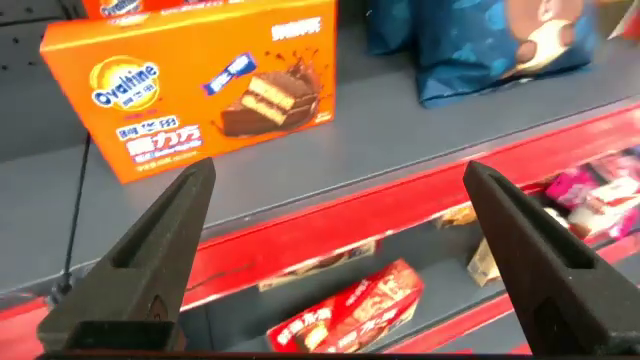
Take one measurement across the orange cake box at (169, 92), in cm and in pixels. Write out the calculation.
True span ≈ 18.2 cm
Opposite edges: (63, 92), (335, 92)
Span in the image = 335 - 63 = 272 px
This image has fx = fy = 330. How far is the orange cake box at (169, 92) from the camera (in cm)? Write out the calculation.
Distance from the camera = focal length · true span / span in the image = 330 · 18.2 / 272 = 22.1 cm
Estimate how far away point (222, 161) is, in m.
0.258
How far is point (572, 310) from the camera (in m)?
0.068
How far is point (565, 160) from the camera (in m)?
0.271
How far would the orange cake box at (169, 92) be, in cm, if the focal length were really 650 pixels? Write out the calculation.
Distance from the camera = focal length · true span / span in the image = 650 · 18.2 / 272 = 43.5 cm
